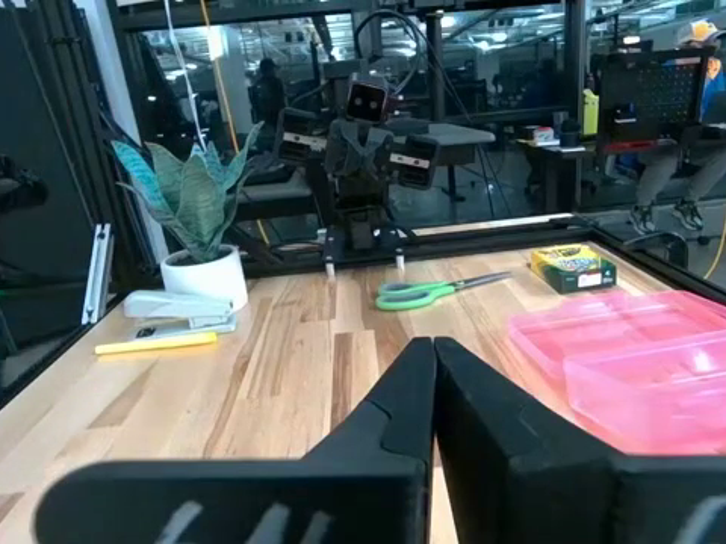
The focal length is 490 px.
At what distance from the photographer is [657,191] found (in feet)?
9.693

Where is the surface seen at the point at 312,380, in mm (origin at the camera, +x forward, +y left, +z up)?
(466, 47, -103)

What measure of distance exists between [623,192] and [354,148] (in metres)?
3.338

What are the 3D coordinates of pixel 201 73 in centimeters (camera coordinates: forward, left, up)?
(352.9, 114.6, 142.1)

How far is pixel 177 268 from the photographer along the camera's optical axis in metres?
0.603

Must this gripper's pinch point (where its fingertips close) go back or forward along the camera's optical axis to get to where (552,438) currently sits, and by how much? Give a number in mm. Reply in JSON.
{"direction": "back", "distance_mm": 48}

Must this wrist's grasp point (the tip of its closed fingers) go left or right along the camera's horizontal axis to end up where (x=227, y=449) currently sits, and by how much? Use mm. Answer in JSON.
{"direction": "left", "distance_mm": 122}

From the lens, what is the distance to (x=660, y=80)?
2048 millimetres

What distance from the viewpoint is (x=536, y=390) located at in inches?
16.01

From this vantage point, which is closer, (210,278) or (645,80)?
(210,278)

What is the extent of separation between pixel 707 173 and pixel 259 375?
3277 mm

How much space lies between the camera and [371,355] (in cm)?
49.6

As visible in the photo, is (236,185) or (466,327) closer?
(466,327)

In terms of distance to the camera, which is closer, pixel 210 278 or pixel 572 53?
pixel 210 278

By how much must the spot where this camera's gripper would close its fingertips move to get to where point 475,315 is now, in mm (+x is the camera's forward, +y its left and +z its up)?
(444, -113, -31)

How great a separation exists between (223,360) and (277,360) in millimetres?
61

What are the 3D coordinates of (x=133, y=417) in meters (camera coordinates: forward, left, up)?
(0.439, 0.202, -0.129)

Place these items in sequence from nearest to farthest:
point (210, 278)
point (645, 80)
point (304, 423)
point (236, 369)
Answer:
point (304, 423), point (236, 369), point (210, 278), point (645, 80)

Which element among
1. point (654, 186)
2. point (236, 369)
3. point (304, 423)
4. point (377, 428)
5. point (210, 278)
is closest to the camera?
point (377, 428)

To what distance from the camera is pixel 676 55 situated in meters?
2.004

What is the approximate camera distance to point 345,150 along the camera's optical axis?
0.568 meters

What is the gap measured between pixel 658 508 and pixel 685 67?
8.519 ft

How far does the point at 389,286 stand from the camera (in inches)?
25.84

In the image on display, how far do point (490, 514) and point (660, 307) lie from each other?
1.800 feet

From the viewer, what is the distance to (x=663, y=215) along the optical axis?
10.418 ft

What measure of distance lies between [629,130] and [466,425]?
8.144 feet

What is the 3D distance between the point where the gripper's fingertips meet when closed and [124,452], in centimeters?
37.5
